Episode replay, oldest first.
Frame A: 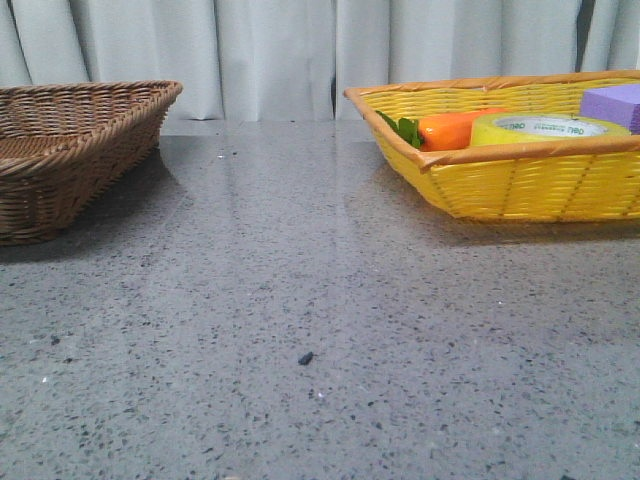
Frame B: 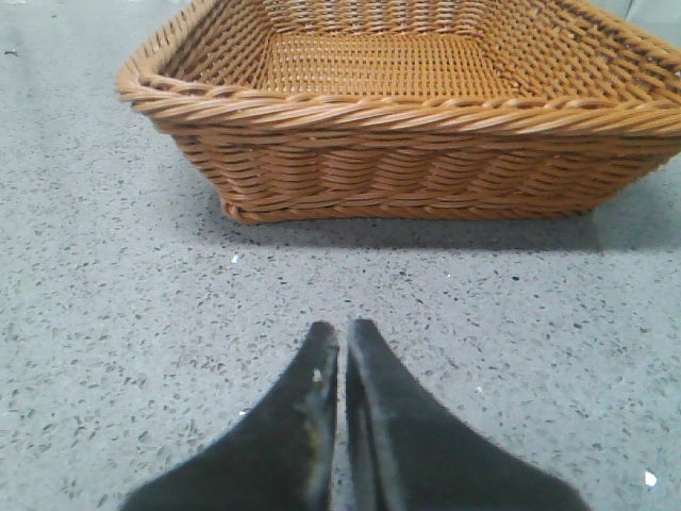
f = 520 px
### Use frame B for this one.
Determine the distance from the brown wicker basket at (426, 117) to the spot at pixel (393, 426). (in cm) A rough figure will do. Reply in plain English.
I get 13cm.

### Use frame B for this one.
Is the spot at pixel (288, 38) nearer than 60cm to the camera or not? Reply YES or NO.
YES

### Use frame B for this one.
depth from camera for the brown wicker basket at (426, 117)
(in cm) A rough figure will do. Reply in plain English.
Approximately 18cm.

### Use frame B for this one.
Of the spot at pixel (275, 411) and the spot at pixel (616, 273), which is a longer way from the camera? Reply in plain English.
The spot at pixel (616, 273), it's more distant.

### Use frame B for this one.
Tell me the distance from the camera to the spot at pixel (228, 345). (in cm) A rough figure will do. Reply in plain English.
18cm.

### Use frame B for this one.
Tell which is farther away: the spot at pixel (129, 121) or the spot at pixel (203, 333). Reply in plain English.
Farther: the spot at pixel (129, 121)

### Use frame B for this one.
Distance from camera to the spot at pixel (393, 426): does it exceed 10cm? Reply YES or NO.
NO

